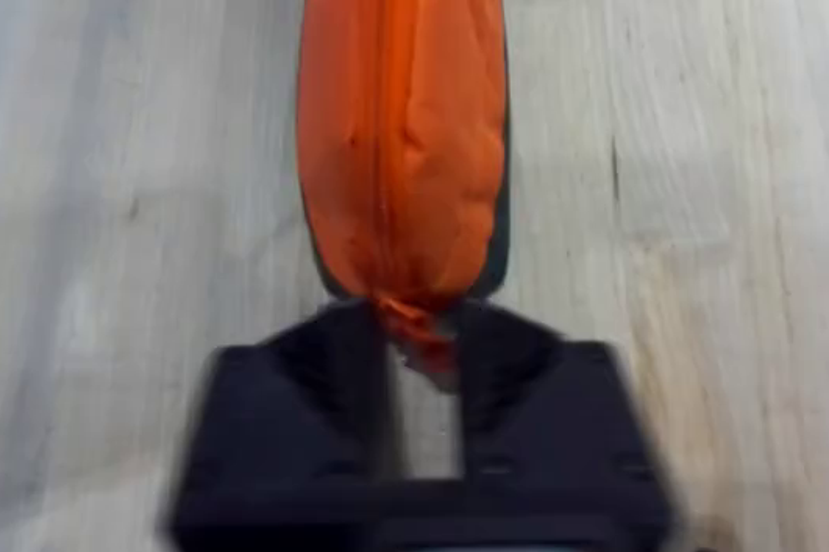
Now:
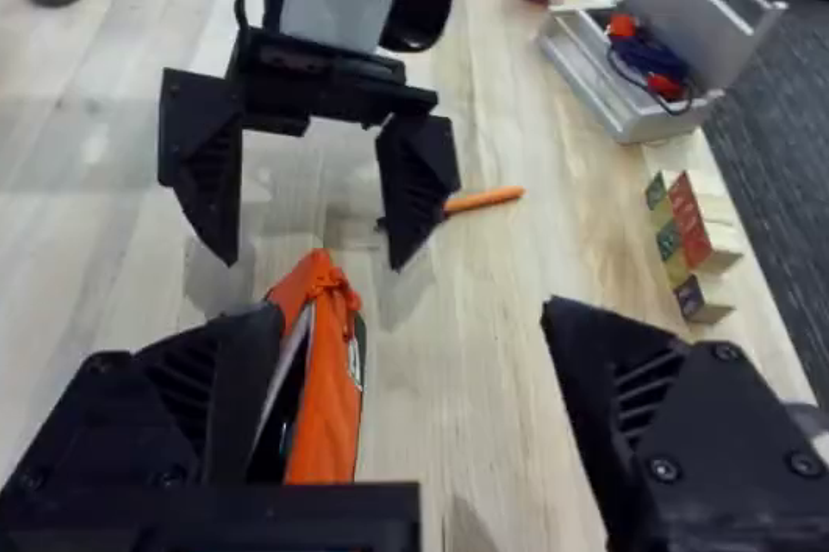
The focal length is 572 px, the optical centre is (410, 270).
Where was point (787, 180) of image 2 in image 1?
out of view
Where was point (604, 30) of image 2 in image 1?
out of view
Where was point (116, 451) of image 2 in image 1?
on the gripper
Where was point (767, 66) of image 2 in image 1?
out of view
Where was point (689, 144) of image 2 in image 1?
out of view
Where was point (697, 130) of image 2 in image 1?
out of view
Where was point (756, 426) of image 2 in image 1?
on the gripper
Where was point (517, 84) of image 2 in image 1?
out of view
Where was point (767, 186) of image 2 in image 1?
out of view
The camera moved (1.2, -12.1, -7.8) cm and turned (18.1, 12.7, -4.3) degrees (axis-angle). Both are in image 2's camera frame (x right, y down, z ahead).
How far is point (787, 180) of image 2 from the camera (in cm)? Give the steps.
Match in image 1: out of view, so can't triangulate
Depth ≈ 212.9 cm
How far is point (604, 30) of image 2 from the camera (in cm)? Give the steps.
Match in image 1: out of view, so can't triangulate
Depth ≈ 65.7 cm
